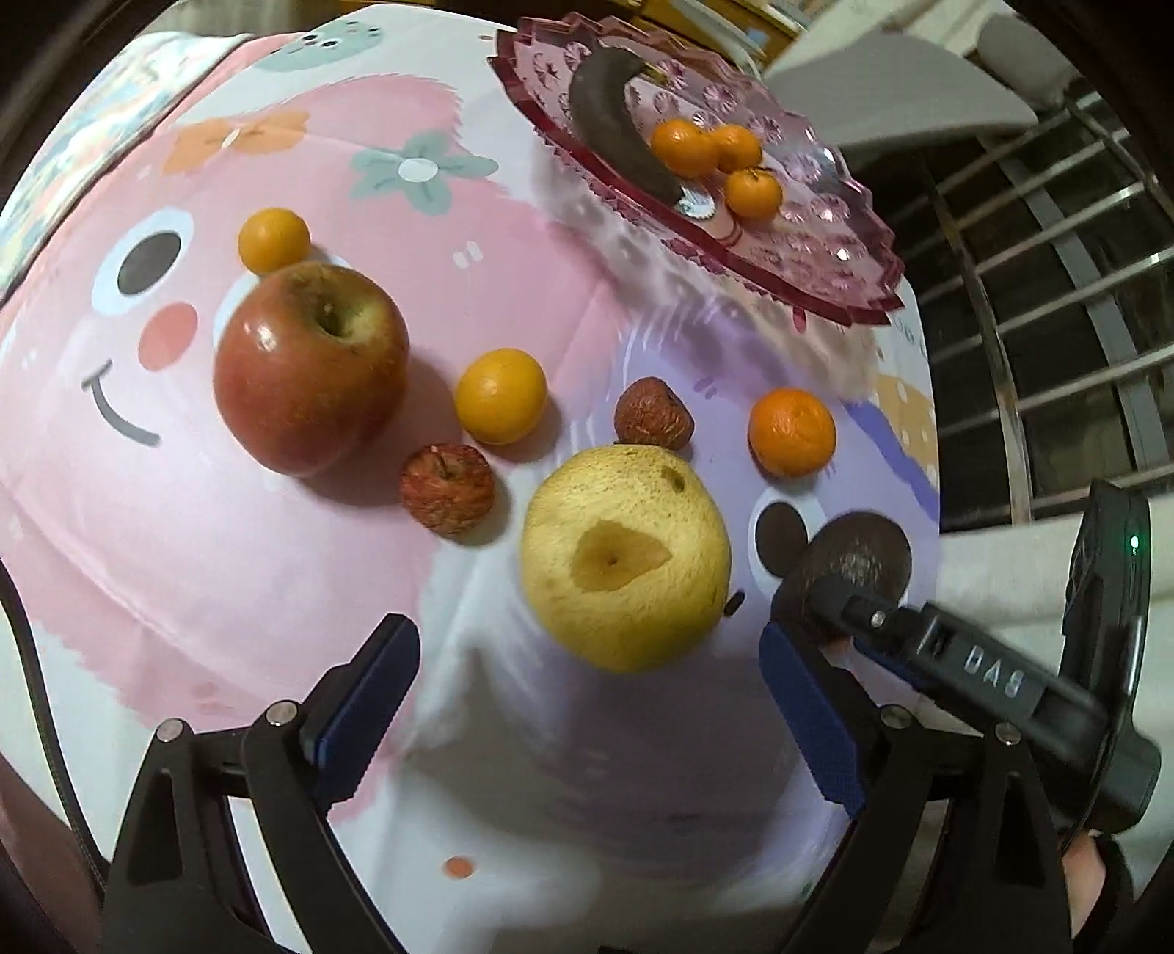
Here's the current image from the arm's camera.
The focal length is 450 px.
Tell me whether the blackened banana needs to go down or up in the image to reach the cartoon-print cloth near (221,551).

down

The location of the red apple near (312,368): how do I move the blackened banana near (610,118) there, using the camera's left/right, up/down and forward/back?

left 0.08 m, then down 0.17 m, then back 0.09 m

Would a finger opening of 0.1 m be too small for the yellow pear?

no

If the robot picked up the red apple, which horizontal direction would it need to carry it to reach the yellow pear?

right

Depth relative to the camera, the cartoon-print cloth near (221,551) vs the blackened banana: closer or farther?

closer

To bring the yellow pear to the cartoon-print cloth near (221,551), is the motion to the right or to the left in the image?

left

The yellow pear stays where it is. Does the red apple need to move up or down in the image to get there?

down

